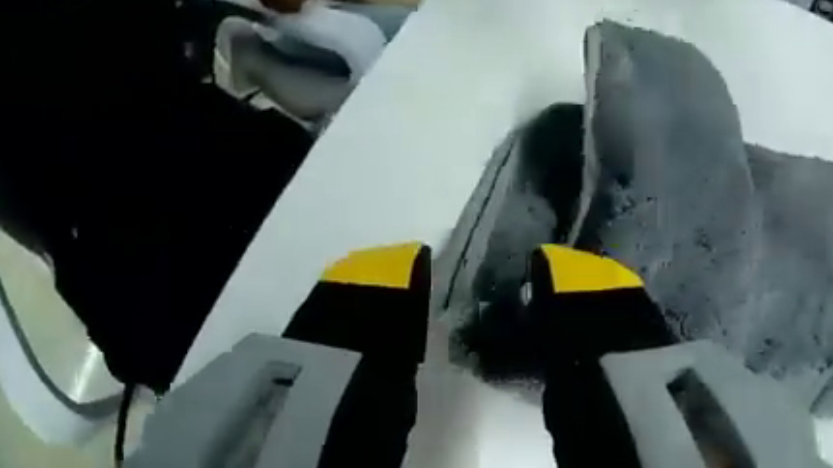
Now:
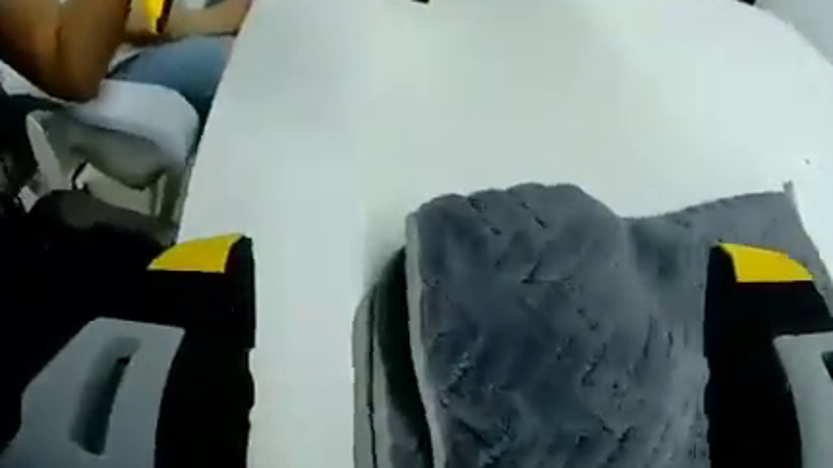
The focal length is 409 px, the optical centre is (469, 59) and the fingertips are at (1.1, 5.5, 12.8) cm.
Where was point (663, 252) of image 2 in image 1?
[763, 166]
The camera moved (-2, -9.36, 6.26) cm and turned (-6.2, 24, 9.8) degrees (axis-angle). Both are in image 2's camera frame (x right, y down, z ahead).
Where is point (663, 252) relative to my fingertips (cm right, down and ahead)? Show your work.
Match in image 1: (763, 166)
Lens distortion: too large to triangulate
Depth: about 22.0 cm
Right of the camera: about 12.5 cm
Down from the camera: about 12.4 cm
From the fingertips = (right, down, depth) - fingertips = (12.5, 12.4, 22.0) - (1.1, 5.5, 12.8) = (11.4, 6.9, 9.2) cm
Would closing now pinch that exact spot? no
